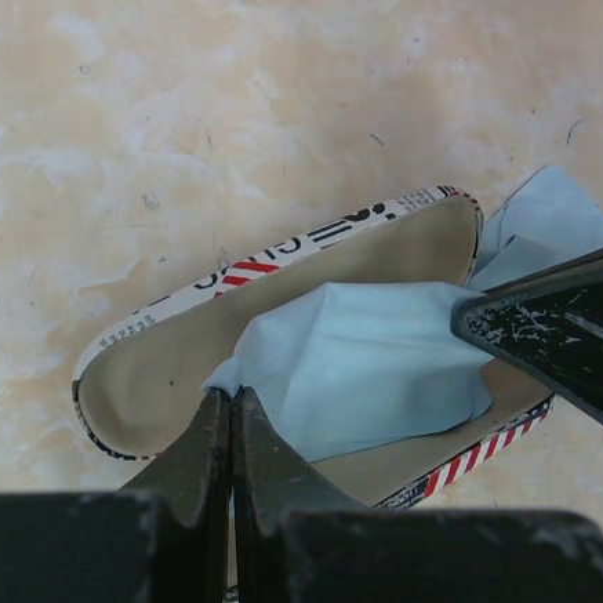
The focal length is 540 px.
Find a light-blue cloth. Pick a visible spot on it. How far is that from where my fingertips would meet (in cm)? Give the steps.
Where the fingertips would meet: at (233, 401), depth ≈ 14.9 cm
Light-blue cloth: at (353, 366), depth ≈ 17.7 cm
Forward = object depth - fingertip depth = 17.7 - 14.9 = 2.8 cm
Right of the fingertips ≈ 4.0 cm
Down from the fingertips ≈ -0.8 cm
Total distance = sqrt(forward^2 + right^2 + down^2) = sqrt(2.8^2 + 4.0^2 + (-0.8)^2) = 4.9 cm
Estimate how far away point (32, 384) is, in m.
0.200
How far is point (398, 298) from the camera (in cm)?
17.9
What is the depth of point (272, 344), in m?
0.164
